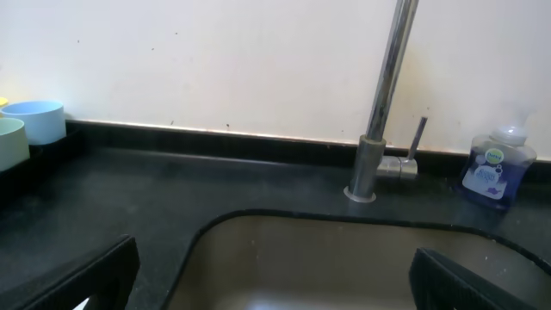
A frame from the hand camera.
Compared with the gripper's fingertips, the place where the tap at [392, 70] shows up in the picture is higher.
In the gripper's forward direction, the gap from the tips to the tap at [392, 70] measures 30.1 cm.
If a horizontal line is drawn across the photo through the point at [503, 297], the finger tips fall above it.
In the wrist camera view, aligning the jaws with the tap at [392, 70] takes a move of 14.6 cm to the right and 0.2 cm up.
